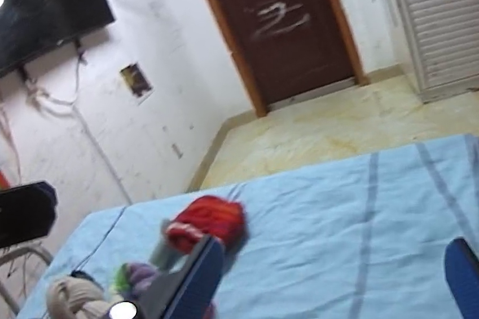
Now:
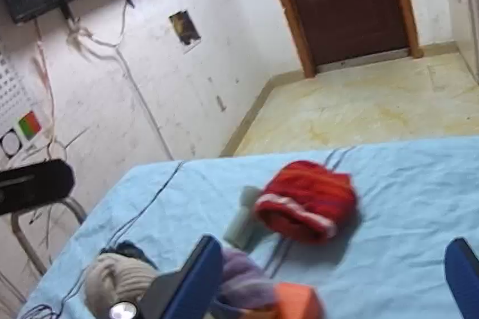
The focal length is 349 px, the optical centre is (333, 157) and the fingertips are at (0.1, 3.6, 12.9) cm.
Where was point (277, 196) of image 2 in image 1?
[181, 224]
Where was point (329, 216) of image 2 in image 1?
[219, 235]
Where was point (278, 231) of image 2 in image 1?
[185, 252]
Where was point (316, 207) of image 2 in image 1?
[211, 230]
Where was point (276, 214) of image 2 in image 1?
[181, 238]
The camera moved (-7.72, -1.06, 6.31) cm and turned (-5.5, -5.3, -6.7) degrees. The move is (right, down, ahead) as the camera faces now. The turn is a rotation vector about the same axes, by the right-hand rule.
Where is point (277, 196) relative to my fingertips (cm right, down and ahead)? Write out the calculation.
Same point in image 1: (181, 224)
Lens distortion: too large to triangulate
Depth by eye ≈ 24.8 cm
Right of the camera = (x - centre x) * depth / focal length = (277 - 333) * 24.8 / 349 = -4.0 cm
Down from the camera = (y - centre y) * depth / focal length = (196 - 157) * 24.8 / 349 = 2.8 cm
Offset = (right, down, depth) - fingertips = (-4.0, 2.8, 24.8) - (0.1, 3.6, 12.9) = (-4.1, -0.8, 11.9) cm
Between the fingers? no
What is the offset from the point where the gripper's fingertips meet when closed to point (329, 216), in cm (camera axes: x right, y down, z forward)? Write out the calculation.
Same point in image 1: (219, 235)
Lens distortion: too large to triangulate
Depth by eye ≈ 24.4 cm
Right of the camera = (x - centre x) * depth / focal length = (329 - 333) * 24.4 / 349 = -0.3 cm
Down from the camera = (y - centre y) * depth / focal length = (216 - 157) * 24.4 / 349 = 4.1 cm
Offset = (right, down, depth) - fingertips = (-0.3, 4.1, 24.4) - (0.1, 3.6, 12.9) = (-0.4, 0.5, 11.5) cm
Between the fingers? no
